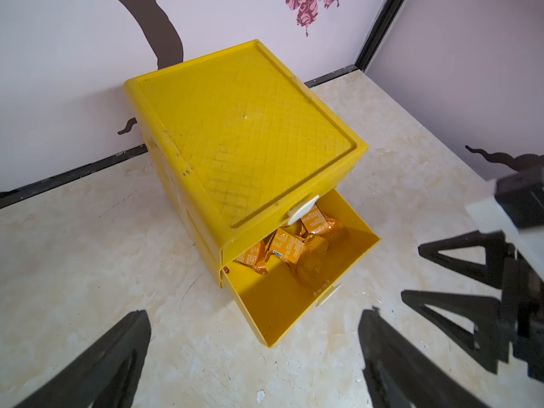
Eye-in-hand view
fingertip plane to the yellow drawer at pixel (272, 298)	14.1 cm
TCP lateral offset to the top drawer at pixel (256, 148)	right 0.8 cm
the top drawer at pixel (256, 148) offset from the fingertips along pointing direction	15.7 cm
the yellow drawer at pixel (272, 298) L/R of the gripper	right
Image up/down needed from the gripper axis for the top drawer at pixel (256, 148)	up
